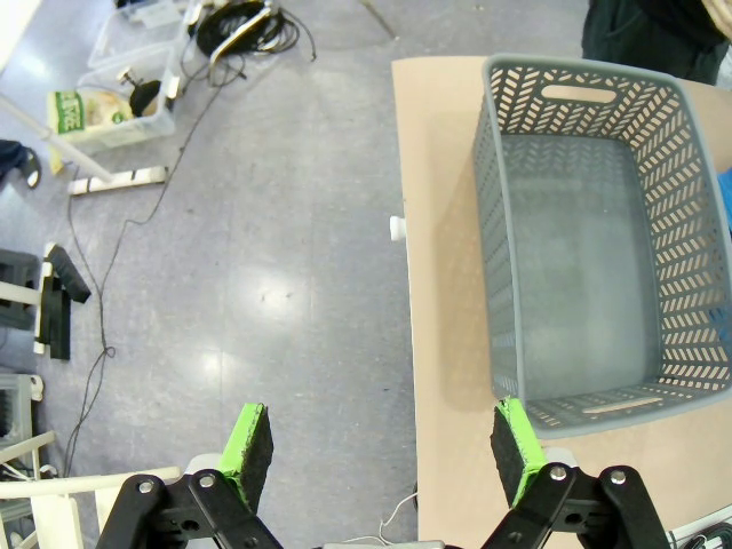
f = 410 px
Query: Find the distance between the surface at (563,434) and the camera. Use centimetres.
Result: 24.7 cm
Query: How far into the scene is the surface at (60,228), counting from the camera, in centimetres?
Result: 143.2 cm
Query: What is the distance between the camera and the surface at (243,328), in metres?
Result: 1.284 m
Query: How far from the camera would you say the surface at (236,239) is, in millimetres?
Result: 1340 mm
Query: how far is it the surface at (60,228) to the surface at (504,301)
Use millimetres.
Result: 1828 mm
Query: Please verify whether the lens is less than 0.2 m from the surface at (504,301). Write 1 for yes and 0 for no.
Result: 0
